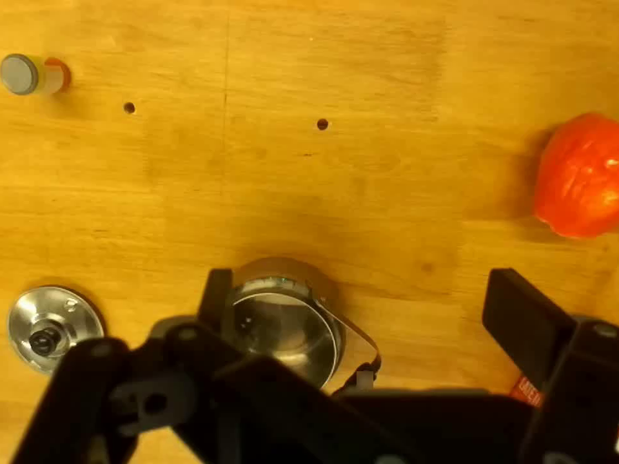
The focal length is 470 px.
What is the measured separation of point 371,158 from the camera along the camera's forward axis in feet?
1.26

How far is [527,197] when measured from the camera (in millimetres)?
388

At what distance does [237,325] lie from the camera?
406 millimetres

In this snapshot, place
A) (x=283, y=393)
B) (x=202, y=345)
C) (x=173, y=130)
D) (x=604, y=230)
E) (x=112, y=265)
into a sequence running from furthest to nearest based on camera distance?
(x=112, y=265) > (x=173, y=130) > (x=604, y=230) > (x=202, y=345) > (x=283, y=393)

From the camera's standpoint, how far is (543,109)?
37.0 centimetres

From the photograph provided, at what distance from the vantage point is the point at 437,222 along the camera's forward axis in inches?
15.58

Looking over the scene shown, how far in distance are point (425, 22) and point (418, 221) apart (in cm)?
15.1

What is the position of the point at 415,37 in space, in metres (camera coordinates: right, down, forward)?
(0.078, -0.145, 0.358)

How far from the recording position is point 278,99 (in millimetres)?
373

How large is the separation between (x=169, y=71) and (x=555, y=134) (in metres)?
0.29

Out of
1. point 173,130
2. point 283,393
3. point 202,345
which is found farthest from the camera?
point 173,130

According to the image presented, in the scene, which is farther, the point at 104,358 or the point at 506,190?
the point at 506,190

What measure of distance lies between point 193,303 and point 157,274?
4.2cm

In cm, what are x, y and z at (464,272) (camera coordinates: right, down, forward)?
(12.9, 3.4, 40.6)

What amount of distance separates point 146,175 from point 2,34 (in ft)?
0.52

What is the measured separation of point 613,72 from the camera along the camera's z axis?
36.2 centimetres

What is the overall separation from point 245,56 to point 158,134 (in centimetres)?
9.5

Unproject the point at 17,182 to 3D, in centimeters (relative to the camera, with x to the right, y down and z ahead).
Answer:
(-25.7, -4.4, 40.0)

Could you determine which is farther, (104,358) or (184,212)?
(184,212)

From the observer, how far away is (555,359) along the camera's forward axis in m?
0.13

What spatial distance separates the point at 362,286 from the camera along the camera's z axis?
0.41 meters

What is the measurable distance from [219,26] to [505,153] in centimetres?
24.1

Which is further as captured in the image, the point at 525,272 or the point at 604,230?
the point at 525,272
